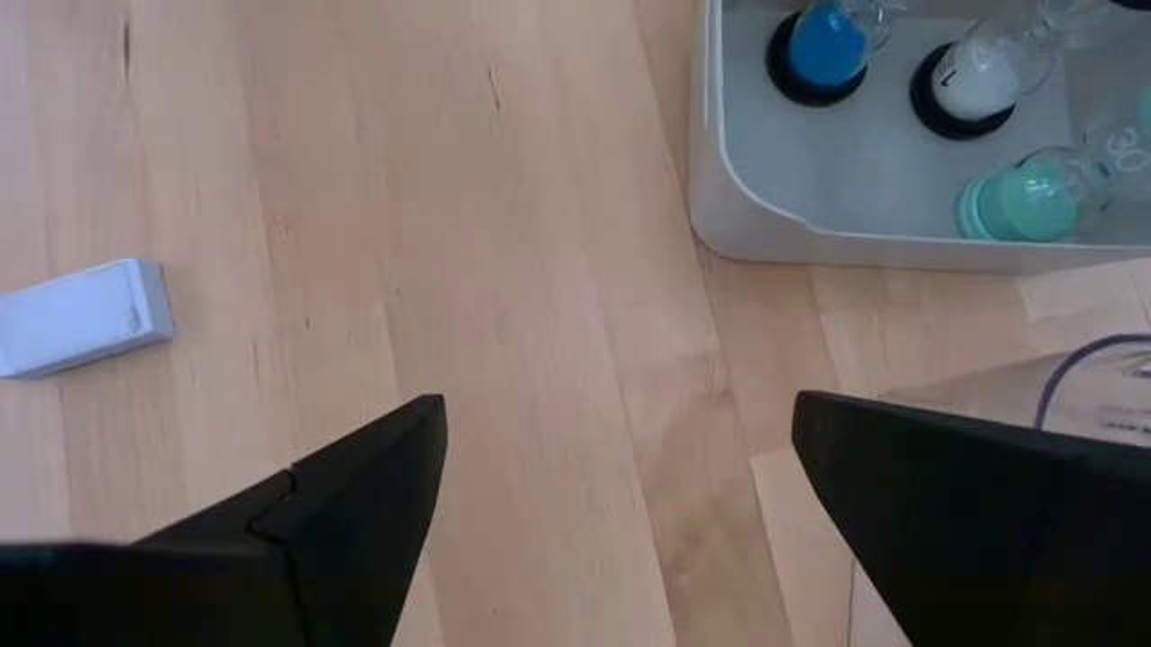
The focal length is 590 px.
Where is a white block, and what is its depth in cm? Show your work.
Location: (90, 315)
Edge pixels: (66, 275), (91, 360)
Span in pixels = sqrt((91 - 66)**2 + (360 - 275)**2) = 89 px
Real span ~ 3.7 cm
Depth = focal length * real span / span in pixels = 590 * 3.7 / 89 = 24.5 cm
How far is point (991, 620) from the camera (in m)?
0.066
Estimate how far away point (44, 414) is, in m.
0.247
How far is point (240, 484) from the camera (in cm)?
24.5
